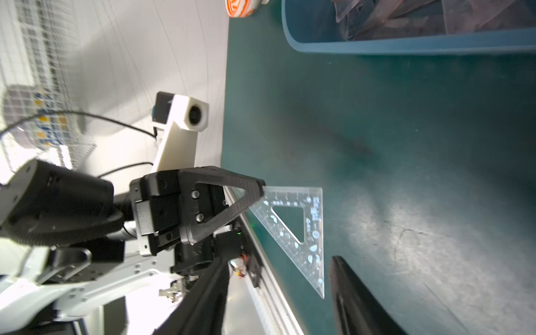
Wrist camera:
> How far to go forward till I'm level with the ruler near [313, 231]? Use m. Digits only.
0.042
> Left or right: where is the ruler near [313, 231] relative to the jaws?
right
